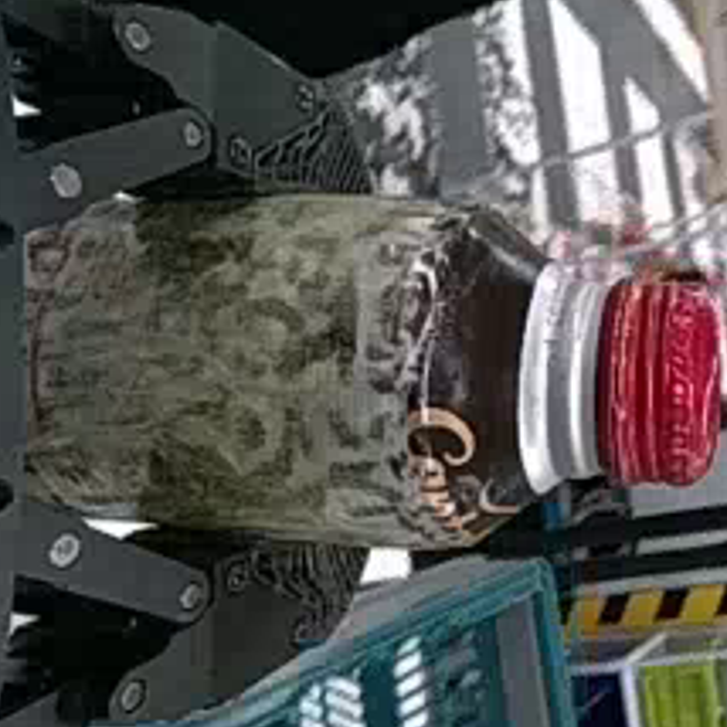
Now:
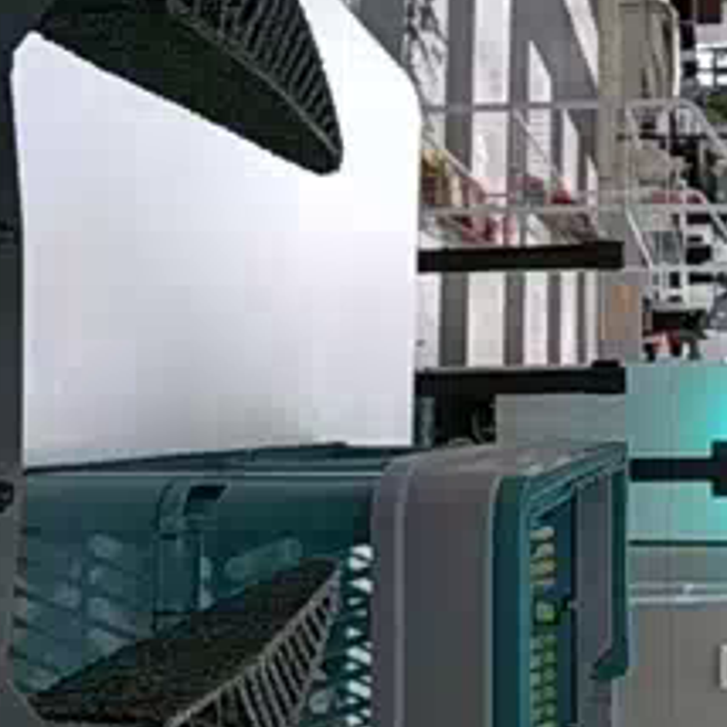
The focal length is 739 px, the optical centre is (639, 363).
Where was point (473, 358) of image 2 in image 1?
hidden
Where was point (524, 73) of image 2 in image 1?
[624, 108]
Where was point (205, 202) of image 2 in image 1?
hidden
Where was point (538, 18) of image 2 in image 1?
[631, 55]
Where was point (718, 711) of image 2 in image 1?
out of view
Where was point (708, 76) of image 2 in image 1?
out of view
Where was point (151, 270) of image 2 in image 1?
out of view
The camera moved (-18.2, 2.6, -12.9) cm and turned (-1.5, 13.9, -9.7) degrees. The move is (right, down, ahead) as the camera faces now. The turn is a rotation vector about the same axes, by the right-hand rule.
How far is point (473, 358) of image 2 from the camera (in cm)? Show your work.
Match in image 1: hidden, so can't triangulate
Depth ≈ 347.7 cm
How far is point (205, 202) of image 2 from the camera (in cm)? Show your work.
Match in image 1: hidden, so can't triangulate
Depth ≈ 48.1 cm
